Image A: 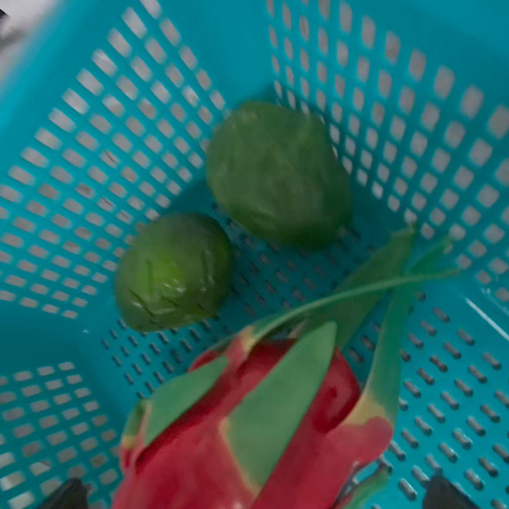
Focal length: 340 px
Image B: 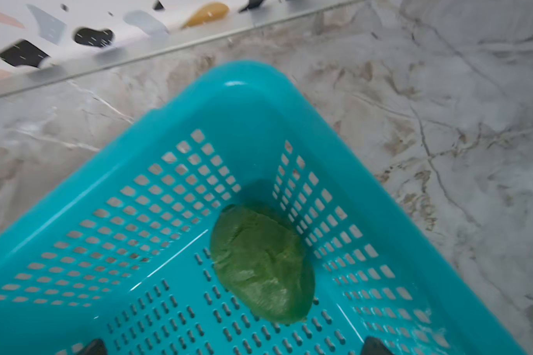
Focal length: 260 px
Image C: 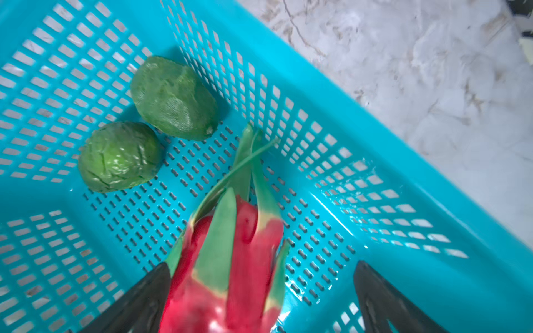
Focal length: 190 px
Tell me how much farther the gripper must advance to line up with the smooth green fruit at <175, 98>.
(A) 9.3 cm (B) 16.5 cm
(A)
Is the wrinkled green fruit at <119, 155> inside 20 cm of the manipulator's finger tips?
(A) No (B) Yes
(B)
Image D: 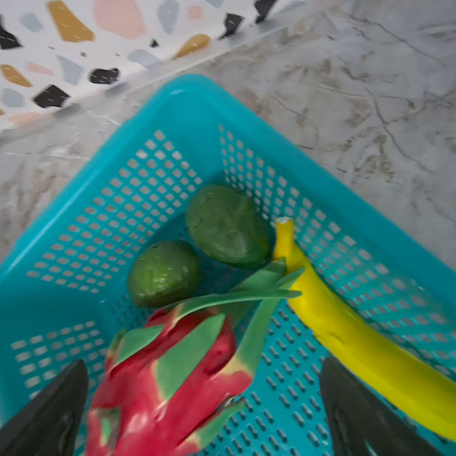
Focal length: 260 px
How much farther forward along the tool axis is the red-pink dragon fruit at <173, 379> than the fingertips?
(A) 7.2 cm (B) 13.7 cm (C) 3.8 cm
(C)
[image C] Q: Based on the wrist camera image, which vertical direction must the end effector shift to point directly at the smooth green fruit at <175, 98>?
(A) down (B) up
(B)
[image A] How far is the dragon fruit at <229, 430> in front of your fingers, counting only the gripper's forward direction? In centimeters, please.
1.7 cm.
